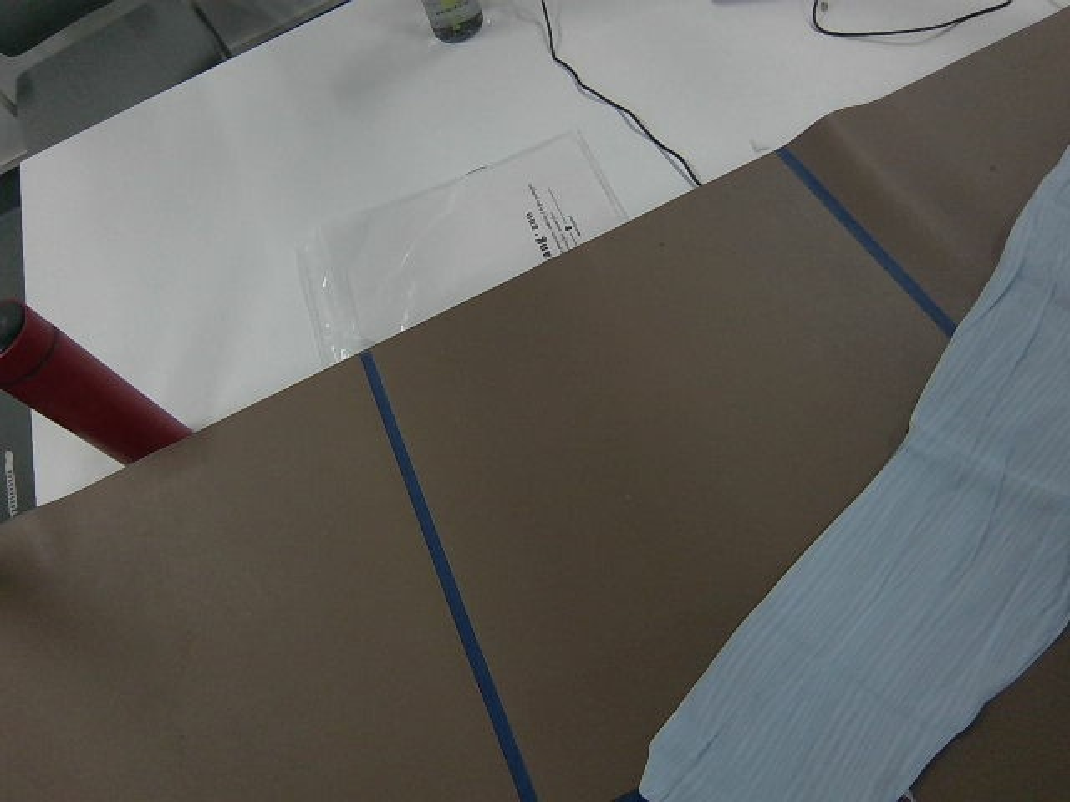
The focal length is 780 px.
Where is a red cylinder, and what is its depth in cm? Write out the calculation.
Pixel: (45, 368)
Edges: (56, 422), (100, 363)
Size in pixels = sqrt((100 - 56)^2 + (422 - 363)^2) = 74 px
Actual size: about 5.9 cm
Depth = focal length * actual size / size in pixels = 780 * 5.9 / 74 = 62.2 cm
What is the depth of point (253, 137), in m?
1.013
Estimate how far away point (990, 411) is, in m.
0.518
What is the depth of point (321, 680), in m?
0.530
